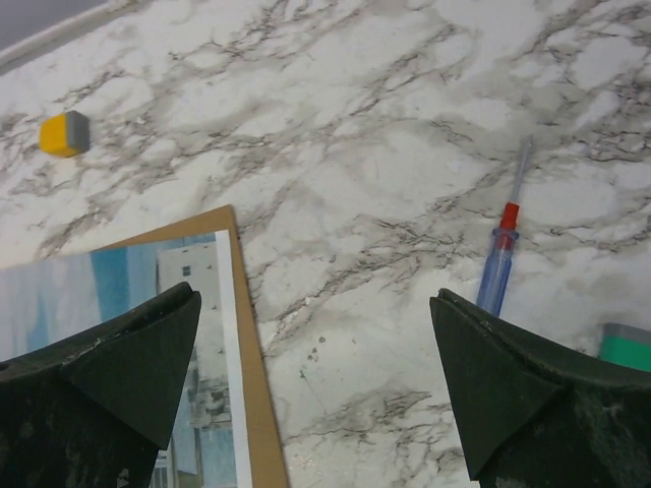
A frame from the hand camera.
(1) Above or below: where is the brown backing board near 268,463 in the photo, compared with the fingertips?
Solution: below
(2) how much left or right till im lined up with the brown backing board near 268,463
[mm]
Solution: left: 47 mm
